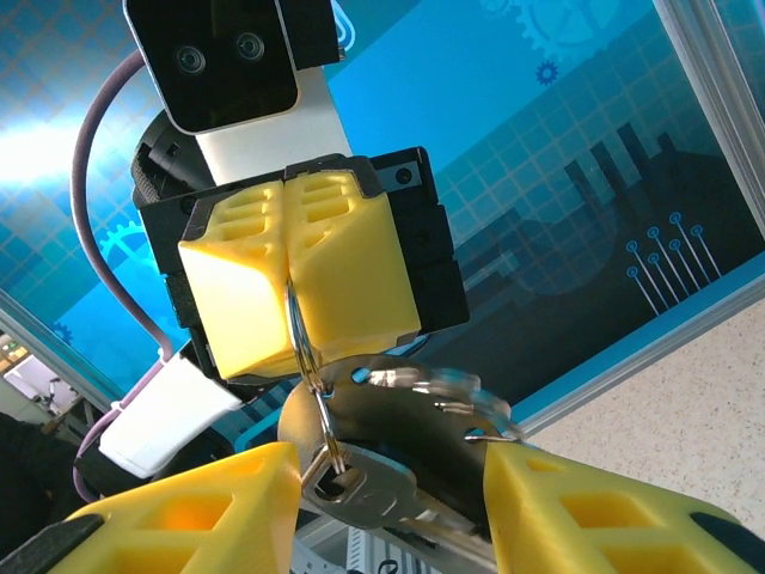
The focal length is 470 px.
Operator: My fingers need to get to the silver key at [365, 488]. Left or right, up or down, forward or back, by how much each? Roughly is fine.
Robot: left by 5 mm; down by 7 mm; forward by 1 mm
